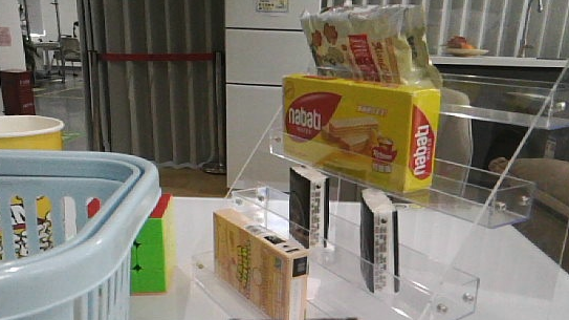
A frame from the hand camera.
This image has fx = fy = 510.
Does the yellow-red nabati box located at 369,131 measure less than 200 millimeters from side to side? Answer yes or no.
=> yes
